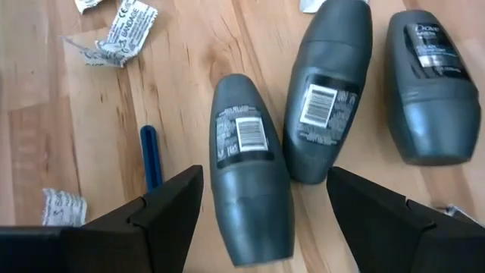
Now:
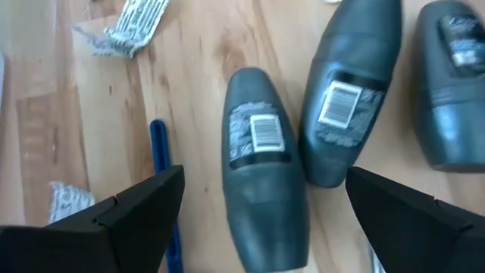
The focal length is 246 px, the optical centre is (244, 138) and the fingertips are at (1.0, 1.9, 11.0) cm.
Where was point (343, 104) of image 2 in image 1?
[322, 105]
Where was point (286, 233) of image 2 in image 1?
[272, 226]
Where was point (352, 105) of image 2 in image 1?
[330, 106]
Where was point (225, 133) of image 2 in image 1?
[212, 135]
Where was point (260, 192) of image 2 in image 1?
[246, 189]
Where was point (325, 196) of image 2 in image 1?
[309, 192]
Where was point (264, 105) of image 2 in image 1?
[248, 108]
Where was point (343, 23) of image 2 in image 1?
[319, 31]
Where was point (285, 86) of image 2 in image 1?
[268, 91]
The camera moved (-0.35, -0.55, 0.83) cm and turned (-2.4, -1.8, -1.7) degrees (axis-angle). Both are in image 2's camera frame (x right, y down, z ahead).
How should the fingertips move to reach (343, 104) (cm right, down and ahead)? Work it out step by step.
Same point in image 1: (322, 105)
Lens distortion: small
With the camera's turn undone = (322, 105) rotated by (2.4, 1.8, 1.7) degrees = (332, 97)
Shift in x = 332 - 343 = -11 px
Pixels from centre = 332 - 244 = 88 px
Depth = (focal length * move right - pixels from centre * move ahead) / shift = (246 * (-0.35) - 88 * 0.83) / (-11) = (-86.1 - 73.04) / (-11) = -159.14 / (-11) = 14.5 cm
Right of the camera = (x - centre x) * depth / focal length = (343 - 244) * 14.5 / 246 = 5.8 cm
Down from the camera = (y - centre y) * depth / focal length = (104 - 138) * 14.5 / 246 = -2.0 cm
From the fingertips = (right, down, depth) - fingertips = (5.8, -2.0, 14.5) - (1.0, 1.9, 11.0) = (4.8, -3.9, 3.5) cm
Between the fingers? no
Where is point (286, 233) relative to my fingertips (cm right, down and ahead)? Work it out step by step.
Same point in image 1: (272, 226)
Lens distortion: small
With the camera's turn undone = (272, 226) rotated by (2.4, 1.8, 1.7) degrees = (277, 216)
Shift in y = 216 - 233 = -17 px
Pixels from centre = 216 - 138 = 78 px
Depth = (focal length * move down - pixels from centre * move ahead) / shift = (246 * (-0.55) - 78 * 0.83) / (-17) = (-135.3 - 64.74) / (-17) = -200.04 / (-17) = 11.8 cm
Right of the camera = (x - centre x) * depth / focal length = (286 - 244) * 11.8 / 246 = 2.0 cm
Down from the camera = (y - centre y) * depth / focal length = (233 - 138) * 11.8 / 246 = 4.6 cm
From the fingertips = (right, down, depth) - fingertips = (2.0, 4.6, 11.8) - (1.0, 1.9, 11.0) = (1.0, 2.7, 0.8) cm
Between the fingers? no
